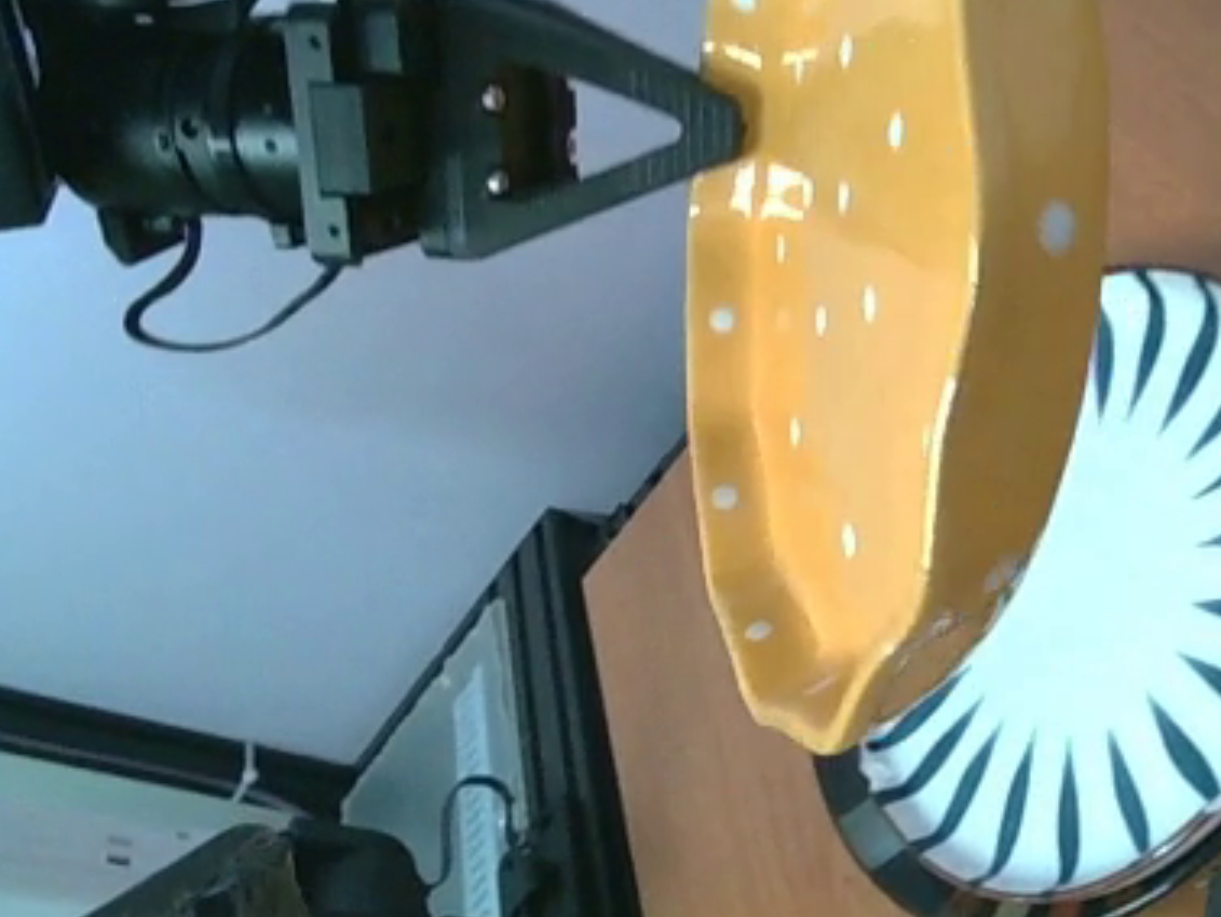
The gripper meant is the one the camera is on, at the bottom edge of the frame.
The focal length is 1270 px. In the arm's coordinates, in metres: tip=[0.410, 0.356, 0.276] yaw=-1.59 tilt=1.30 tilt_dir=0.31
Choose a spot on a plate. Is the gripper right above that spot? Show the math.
Plate: pixel (1073, 772)
Spot straight below the gripper: right of the image
Offset right in the image ≈ -0.139 m
Offset up in the image ≈ 0.122 m
Image right, in the arm's axes = (cos(yaw), sin(yaw)) = (cos(-1.59), sin(-1.59)) = (-0.019, -1.000)
Image up, in the arm's axes = (-sin(yaw), cos(yaw)) = (1.000, -0.019)
Move = offset right * image right + offset up * image up = -0.139 * (-0.019, -1.000) + 0.122 * (1.000, -0.019) = (0.125, 0.137) m
Goal = tip + move = (0.410, 0.356) + (0.125, 0.137) = (0.535, 0.493) m
Length of the move = sqrt(0.125^2 + 0.137^2) = 0.185 m
Lined up (within 0.02 m)? 0.185 >= 0.02, so no
